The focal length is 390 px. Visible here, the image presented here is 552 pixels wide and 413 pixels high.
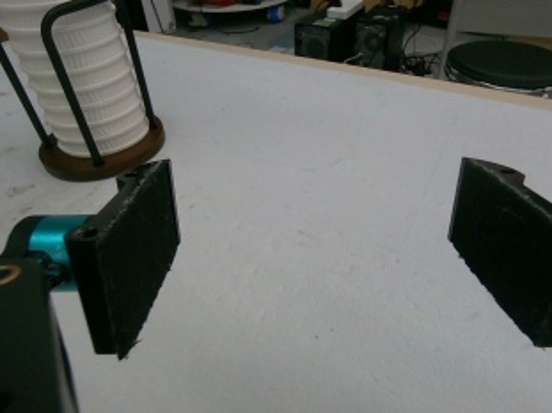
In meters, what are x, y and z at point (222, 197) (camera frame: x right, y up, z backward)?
(-0.040, 0.007, -0.291)

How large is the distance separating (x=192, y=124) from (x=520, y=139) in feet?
0.99

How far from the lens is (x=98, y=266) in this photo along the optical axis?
71 mm

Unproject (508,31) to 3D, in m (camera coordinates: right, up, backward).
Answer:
(1.012, 0.765, -1.638)

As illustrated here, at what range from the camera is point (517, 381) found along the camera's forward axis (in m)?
0.18

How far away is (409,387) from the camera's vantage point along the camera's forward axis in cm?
17.9

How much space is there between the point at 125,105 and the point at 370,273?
0.764ft

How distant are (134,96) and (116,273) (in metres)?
0.28

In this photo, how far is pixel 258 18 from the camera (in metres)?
2.97

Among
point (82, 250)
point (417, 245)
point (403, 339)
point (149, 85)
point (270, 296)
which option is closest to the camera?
point (82, 250)

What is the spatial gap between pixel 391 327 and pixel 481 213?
123mm

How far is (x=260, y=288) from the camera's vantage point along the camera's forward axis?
22.6 cm

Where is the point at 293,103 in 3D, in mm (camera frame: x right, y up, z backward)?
(19, 108, -404)

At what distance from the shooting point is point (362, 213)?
0.27 metres

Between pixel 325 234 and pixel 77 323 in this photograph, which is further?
pixel 325 234

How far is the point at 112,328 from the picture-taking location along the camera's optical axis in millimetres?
75

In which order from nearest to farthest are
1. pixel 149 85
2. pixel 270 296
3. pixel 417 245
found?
pixel 270 296 < pixel 417 245 < pixel 149 85

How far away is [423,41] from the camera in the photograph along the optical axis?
240.0 centimetres

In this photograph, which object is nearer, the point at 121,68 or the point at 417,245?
the point at 417,245

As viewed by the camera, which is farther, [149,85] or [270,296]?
[149,85]

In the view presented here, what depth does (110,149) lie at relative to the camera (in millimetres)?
320

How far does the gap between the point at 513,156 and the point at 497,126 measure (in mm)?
49

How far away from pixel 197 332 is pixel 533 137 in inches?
12.73
